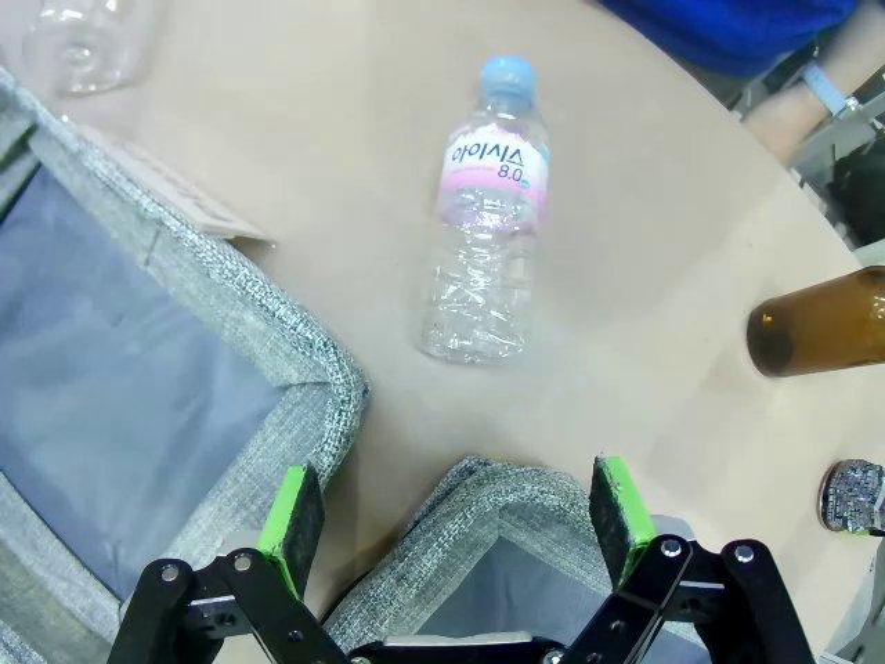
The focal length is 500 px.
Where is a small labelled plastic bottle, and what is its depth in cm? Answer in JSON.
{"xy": [487, 208], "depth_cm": 22.8}
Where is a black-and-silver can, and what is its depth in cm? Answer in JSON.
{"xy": [853, 495], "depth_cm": 26.6}
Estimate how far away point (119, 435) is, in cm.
22.8
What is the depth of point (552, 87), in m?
0.297
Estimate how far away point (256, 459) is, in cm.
22.9
